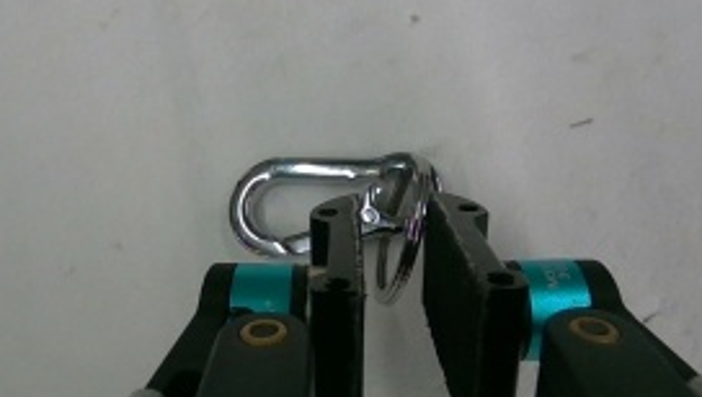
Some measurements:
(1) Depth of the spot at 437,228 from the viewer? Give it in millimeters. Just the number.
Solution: 93
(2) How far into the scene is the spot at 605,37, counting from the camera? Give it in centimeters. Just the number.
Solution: 12.6
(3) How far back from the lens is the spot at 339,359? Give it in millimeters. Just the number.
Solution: 75
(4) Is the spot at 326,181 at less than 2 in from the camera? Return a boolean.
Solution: False
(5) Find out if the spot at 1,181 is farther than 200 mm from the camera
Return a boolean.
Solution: False
